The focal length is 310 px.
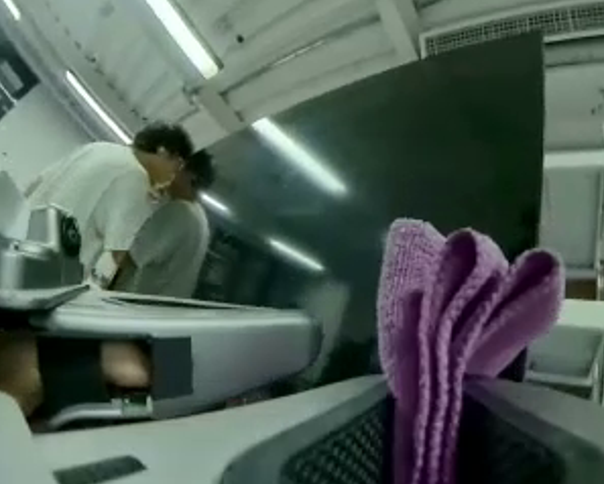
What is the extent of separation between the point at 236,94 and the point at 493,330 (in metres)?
3.116

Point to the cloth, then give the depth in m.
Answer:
(432, 409), 0.080 m

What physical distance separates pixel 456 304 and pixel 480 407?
0.108 feet

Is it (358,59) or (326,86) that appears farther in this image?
(326,86)

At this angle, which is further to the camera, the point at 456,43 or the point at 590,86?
the point at 456,43

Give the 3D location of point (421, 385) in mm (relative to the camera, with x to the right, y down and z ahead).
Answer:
(33, 44, 83)

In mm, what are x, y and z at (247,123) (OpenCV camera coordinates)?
(-589, -1160, 3093)

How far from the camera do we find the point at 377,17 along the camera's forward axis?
4.971 ft

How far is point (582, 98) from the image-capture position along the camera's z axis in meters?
0.885

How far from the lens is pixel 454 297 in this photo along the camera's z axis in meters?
0.088

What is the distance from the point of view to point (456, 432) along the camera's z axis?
0.075m

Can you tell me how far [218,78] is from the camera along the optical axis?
272.5 cm

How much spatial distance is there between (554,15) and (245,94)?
2.504m

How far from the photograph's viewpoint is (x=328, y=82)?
2134mm

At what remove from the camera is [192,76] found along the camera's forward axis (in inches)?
105.77

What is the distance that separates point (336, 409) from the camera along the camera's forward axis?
0.259ft

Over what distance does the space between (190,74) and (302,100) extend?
3.599ft

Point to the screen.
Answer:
(419, 182)

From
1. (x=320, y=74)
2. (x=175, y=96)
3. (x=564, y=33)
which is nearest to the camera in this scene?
(x=564, y=33)
